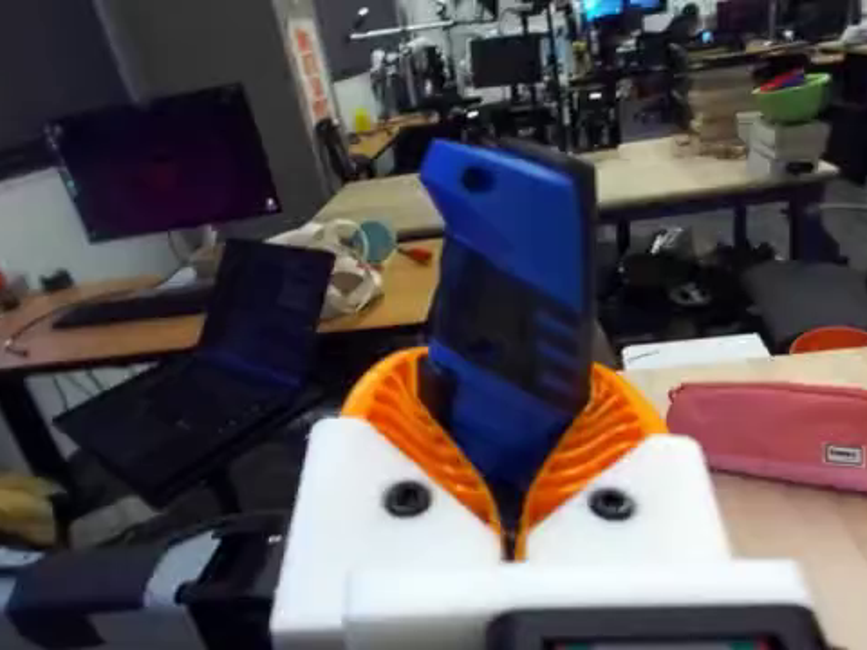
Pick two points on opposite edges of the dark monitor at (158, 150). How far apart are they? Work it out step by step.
Real size ~ 32.4 cm
Edges: (149, 101), (174, 230)
Apparent size = sqrt((174 - 149)**2 + (230 - 101)**2) = 131 px
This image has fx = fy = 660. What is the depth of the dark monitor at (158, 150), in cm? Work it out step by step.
Distance from the camera = focal length * real size / apparent size = 660 * 32.4 / 131 = 163.2 cm
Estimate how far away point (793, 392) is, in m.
0.666
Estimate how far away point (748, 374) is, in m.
0.871
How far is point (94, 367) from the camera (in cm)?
132.8
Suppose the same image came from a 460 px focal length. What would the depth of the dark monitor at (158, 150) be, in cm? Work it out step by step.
Distance from the camera = focal length * real size / apparent size = 460 * 32.4 / 131 = 113.8 cm
